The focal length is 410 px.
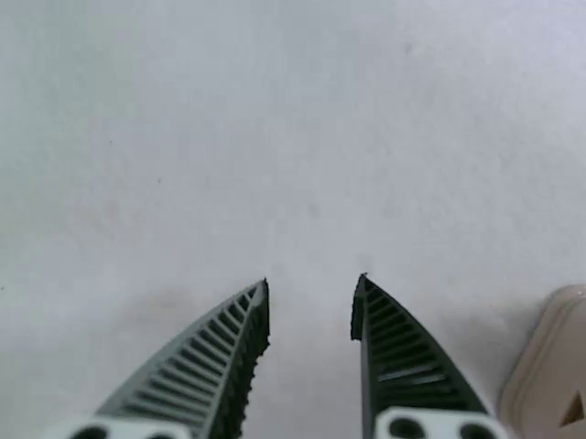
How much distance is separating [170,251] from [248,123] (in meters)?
0.056

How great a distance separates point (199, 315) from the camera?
0.497ft

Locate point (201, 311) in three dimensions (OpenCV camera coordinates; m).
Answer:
(-0.033, 0.034, 0.152)

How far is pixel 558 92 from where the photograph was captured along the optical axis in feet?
0.553

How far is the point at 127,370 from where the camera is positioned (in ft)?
0.489

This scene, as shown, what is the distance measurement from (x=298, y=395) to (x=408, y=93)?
12.3cm

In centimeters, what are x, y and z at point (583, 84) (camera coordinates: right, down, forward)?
(12.0, -5.6, 17.0)

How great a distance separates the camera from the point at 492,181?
164 mm

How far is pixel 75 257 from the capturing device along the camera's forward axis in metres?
0.149

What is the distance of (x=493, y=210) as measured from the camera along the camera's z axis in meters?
0.164

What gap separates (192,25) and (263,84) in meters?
0.034

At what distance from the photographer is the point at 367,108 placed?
16.1 cm

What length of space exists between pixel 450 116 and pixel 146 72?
118 mm

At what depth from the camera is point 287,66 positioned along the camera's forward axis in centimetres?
15.9

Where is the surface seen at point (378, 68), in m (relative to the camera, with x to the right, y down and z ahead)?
(0.034, -0.059, 0.162)

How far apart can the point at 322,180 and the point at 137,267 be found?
2.98 inches

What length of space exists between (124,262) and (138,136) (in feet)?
0.152

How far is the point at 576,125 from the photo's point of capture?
6.63 inches
